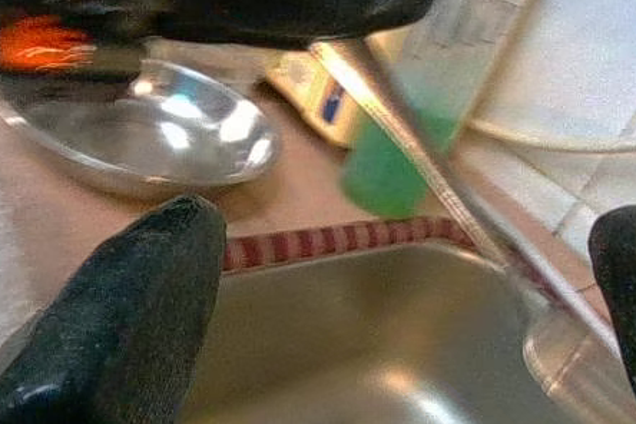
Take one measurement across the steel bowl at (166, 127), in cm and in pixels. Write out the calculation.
Actual span ≈ 13.8 cm
Edges: (33, 144), (263, 116)
Apparent span = √((263 − 33)² + (144 − 116)²) = 232 px
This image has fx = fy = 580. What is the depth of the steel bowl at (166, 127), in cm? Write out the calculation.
Depth = focal length × actual span / apparent span = 580 × 13.8 / 232 = 34.5 cm
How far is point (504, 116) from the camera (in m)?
0.51
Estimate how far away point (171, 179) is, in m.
0.29
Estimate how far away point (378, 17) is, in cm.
14.6
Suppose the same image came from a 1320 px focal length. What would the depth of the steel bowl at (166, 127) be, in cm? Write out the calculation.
Depth = focal length × actual span / apparent span = 1320 × 13.8 / 232 = 78.5 cm
